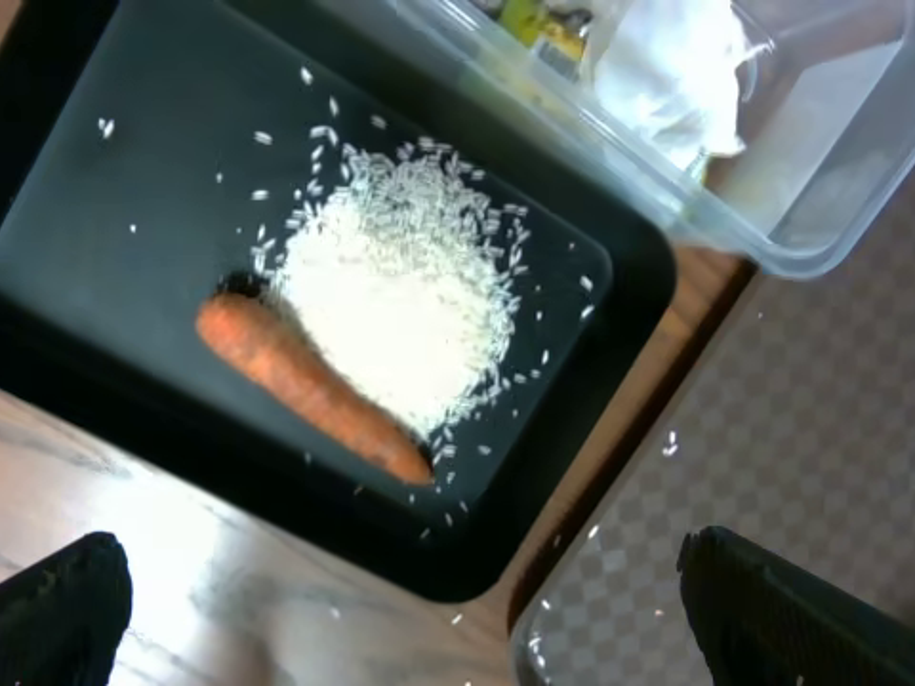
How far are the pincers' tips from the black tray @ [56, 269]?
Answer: 23.7 cm
